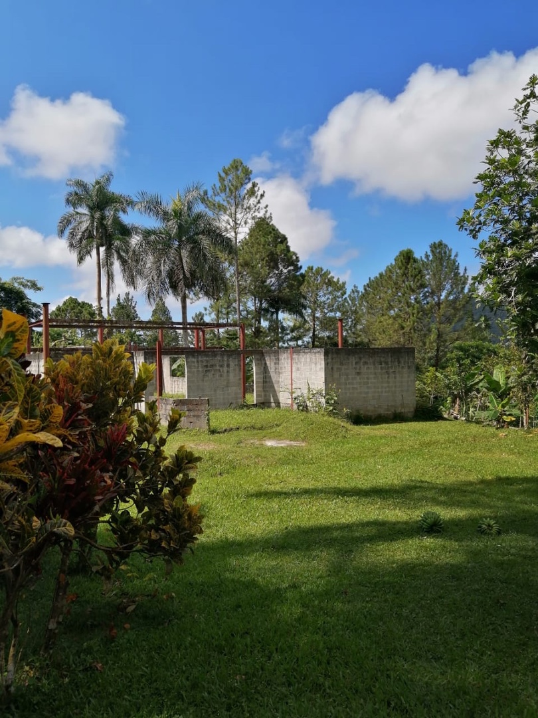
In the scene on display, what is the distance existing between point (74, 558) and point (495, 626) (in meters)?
3.05

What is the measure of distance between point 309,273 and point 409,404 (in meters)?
16.1

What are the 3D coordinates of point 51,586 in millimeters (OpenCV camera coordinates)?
(-1539, 1605, 3457)

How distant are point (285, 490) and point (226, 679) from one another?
3671 mm

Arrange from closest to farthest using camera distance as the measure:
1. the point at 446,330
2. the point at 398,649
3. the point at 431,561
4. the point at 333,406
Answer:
1. the point at 398,649
2. the point at 431,561
3. the point at 333,406
4. the point at 446,330

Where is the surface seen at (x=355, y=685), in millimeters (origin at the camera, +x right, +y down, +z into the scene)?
(408, 1545, 2316)

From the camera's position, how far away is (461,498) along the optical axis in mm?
5691

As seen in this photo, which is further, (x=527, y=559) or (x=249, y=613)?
(x=527, y=559)

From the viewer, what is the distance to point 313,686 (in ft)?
7.63

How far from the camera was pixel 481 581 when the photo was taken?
343cm

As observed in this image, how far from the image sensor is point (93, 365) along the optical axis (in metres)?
2.66

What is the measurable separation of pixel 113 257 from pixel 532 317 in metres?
24.8

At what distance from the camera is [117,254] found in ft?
84.6

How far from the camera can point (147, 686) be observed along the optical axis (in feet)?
7.70

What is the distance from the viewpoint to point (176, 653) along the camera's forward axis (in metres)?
2.59

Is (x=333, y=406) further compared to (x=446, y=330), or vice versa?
(x=446, y=330)

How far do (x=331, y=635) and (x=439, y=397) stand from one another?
13711 millimetres

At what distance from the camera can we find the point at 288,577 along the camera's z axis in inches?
139

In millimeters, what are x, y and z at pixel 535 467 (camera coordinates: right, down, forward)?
(4052, 1654, 7441)

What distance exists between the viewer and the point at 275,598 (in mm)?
3197

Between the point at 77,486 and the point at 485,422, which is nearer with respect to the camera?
the point at 77,486

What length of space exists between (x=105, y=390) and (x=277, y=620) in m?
1.70

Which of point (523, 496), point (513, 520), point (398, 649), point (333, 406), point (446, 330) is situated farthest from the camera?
point (446, 330)
